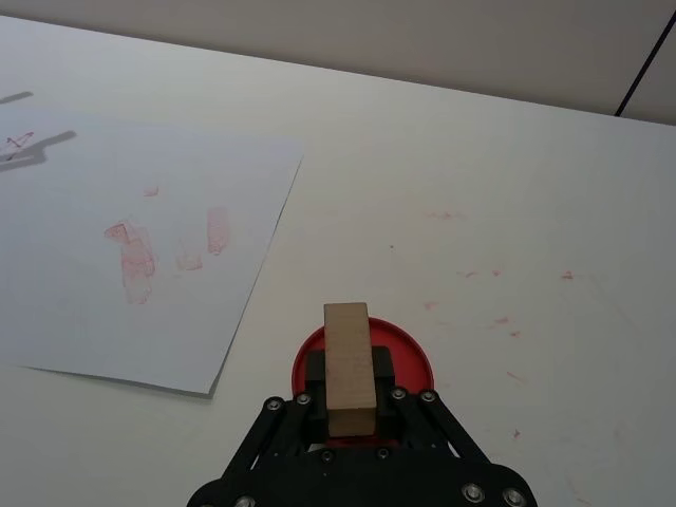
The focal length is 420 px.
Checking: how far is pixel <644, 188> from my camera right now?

roughly 30.8 cm

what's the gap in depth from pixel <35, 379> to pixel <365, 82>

roughly 20.3 cm

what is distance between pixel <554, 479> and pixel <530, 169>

roughly 22.3 cm

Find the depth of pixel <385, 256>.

roughly 25.1 cm

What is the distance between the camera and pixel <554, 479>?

roughly 17.1 cm

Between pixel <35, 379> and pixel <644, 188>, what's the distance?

roughly 40.3 cm

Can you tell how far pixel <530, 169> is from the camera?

roughly 31.7 cm

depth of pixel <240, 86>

roughly 37.8 cm

